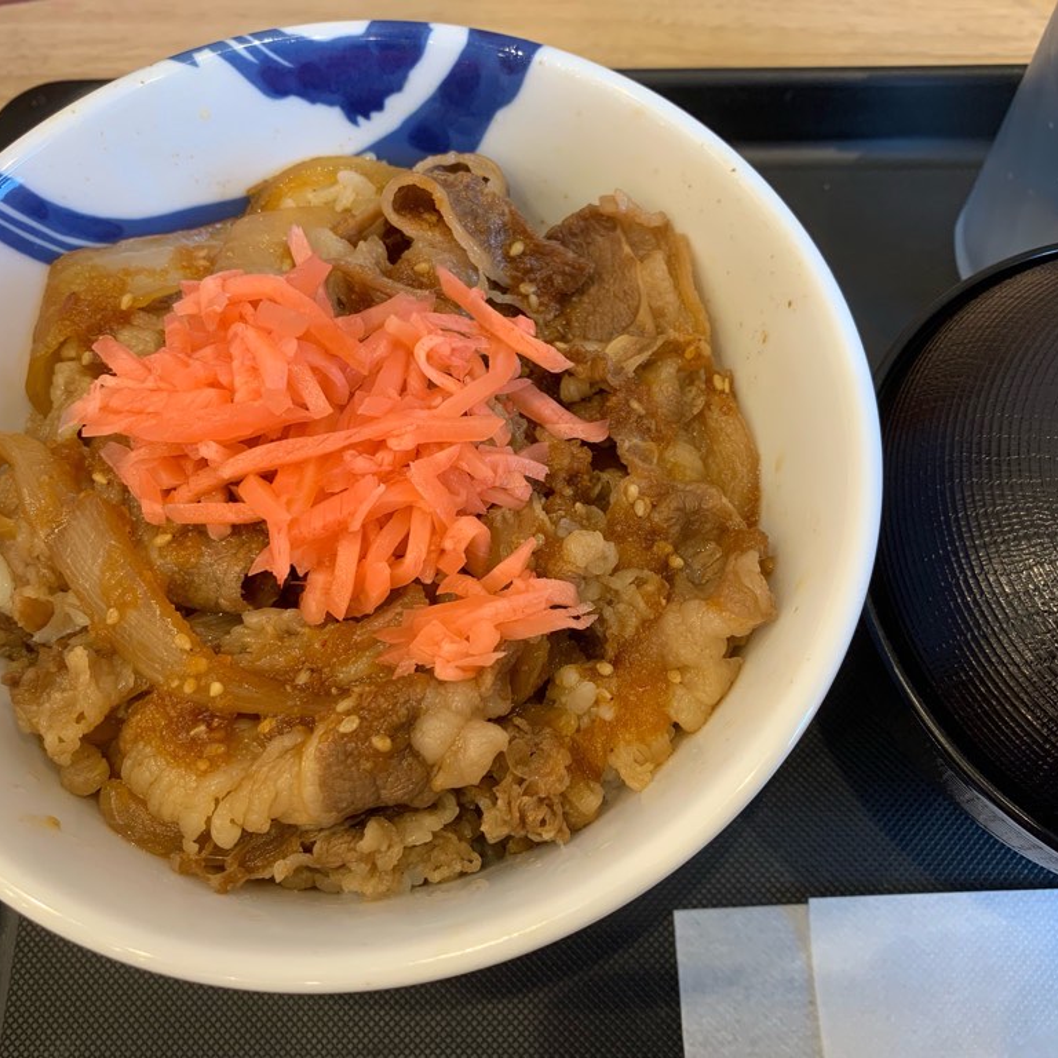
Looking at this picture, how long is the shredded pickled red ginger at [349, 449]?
8.6 centimeters
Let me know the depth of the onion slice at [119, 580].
19.6 centimeters
